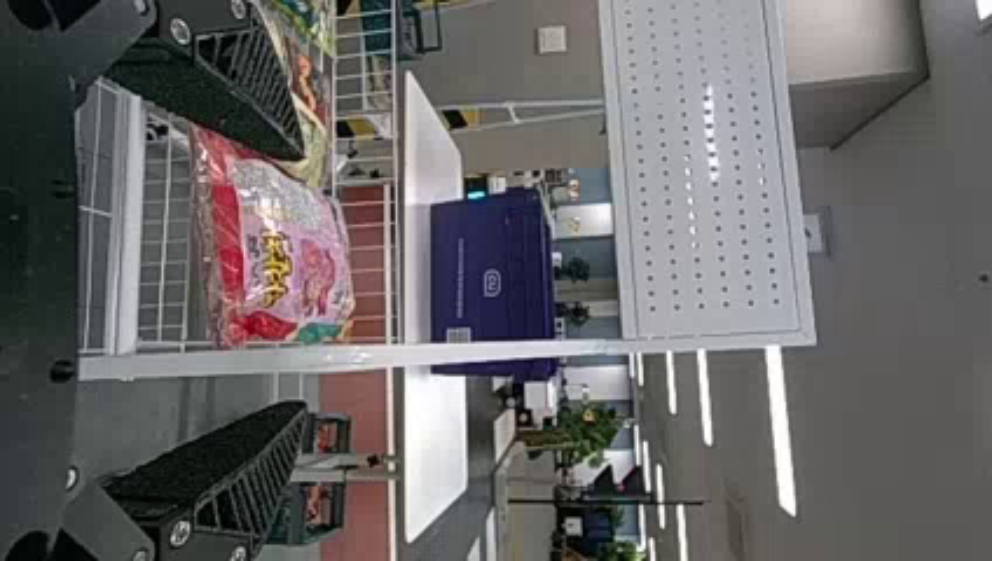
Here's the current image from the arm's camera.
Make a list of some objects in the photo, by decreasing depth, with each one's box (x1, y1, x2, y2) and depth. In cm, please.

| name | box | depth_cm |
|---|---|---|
| green potted plant | [557, 302, 590, 327] | 1411.0 |
| green potted plant | [517, 404, 625, 468] | 867.6 |
| dark blue box | [430, 189, 557, 381] | 141.3 |
| white perforated metal panel | [601, 0, 814, 348] | 53.2 |
| pink snack bag | [194, 129, 356, 346] | 40.4 |

